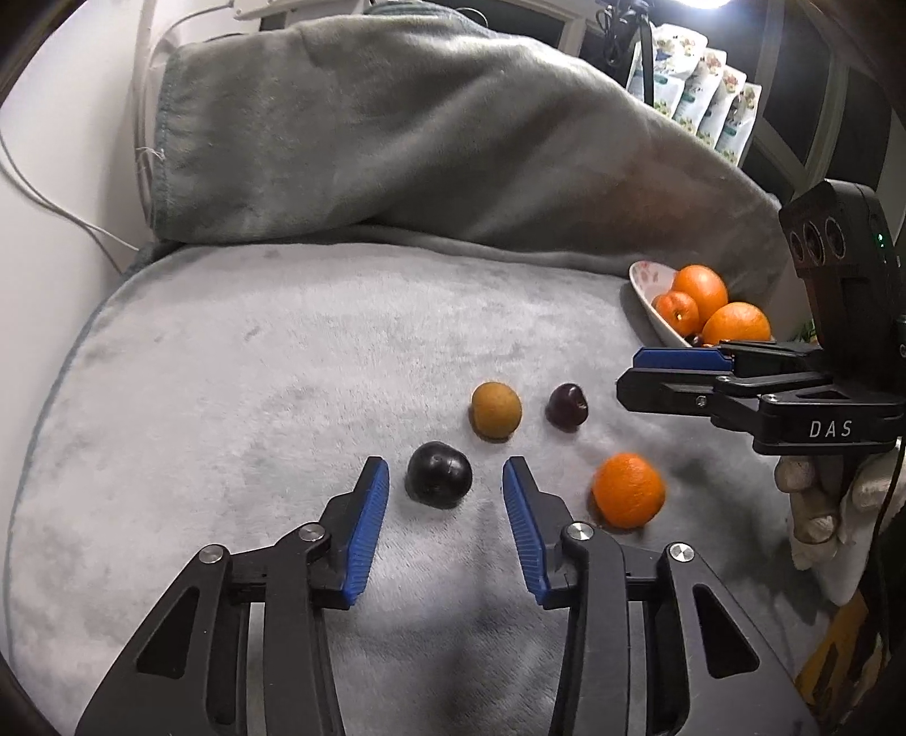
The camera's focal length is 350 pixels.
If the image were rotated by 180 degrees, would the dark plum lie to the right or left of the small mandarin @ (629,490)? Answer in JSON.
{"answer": "right"}

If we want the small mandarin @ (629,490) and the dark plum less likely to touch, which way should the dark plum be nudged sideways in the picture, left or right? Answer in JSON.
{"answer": "left"}

